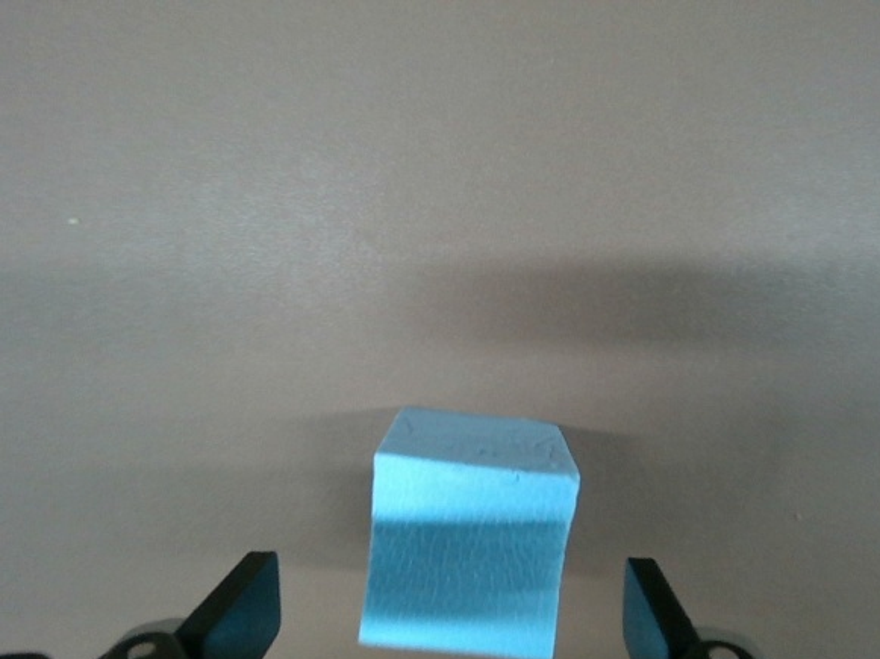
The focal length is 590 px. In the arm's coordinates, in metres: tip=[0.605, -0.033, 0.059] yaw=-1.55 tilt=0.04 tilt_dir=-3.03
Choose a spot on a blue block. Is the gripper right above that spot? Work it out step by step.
Blue block: at (471, 552)
Going straight down, the gripper lands at: (452, 589)
Offset right in the image: about 0.005 m
Offset up in the image: about 0.012 m
Image right, in the arm's axes = (cos(yaw), sin(yaw)) = (cos(-1.55), sin(-1.55)) = (0.021, -1.000)
Image up, in the arm's axes = (-sin(yaw), cos(yaw)) = (1.000, 0.021)
Move = offset right * image right + offset up * image up = 0.005 * (0.021, -1.000) + 0.012 * (1.000, 0.021) = (0.012, -0.005) m
Target = tip + move = (0.605, -0.033) + (0.012, -0.005) = (0.617, -0.038) m
Distance to move = sqrt(0.012^2 + (-0.005)^2) = 0.013 m
Lined up (within 0.02 m)? 0.013 < 0.02, so yes
